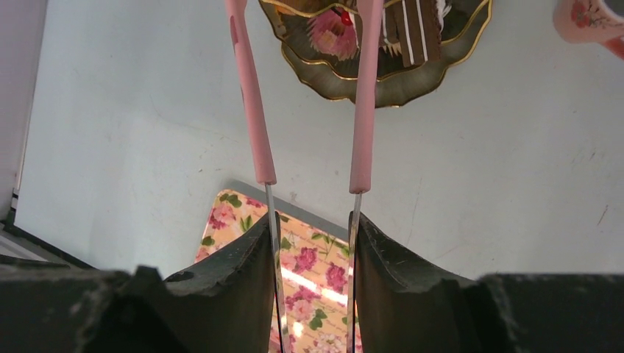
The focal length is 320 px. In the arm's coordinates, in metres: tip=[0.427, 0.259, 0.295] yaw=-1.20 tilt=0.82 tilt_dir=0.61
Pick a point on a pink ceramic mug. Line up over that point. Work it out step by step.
Pink ceramic mug: pixel (588, 20)
Where the gripper would land: (369, 170)
Gap right in the picture ≈ 0.202 m
Gap up in the picture ≈ 0.141 m
Picture right, in the arm's axes = (cos(yaw), sin(yaw)) = (cos(-1.20), sin(-1.20)) = (0.362, -0.932)
Picture up, in the arm's axes = (-sin(yaw), cos(yaw)) = (0.932, 0.362)
Move = gap right * picture right + gap up * picture up = 0.202 * (0.362, -0.932) + 0.141 * (0.932, 0.362) = (0.205, -0.137) m
Goal = tip + move = (0.427, 0.259) + (0.205, -0.137) = (0.632, 0.122) m
Length of the move = sqrt(0.205^2 + (-0.137)^2) = 0.247 m
Lined up before the move (within 0.02 m)? 0.247 >= 0.02, so no
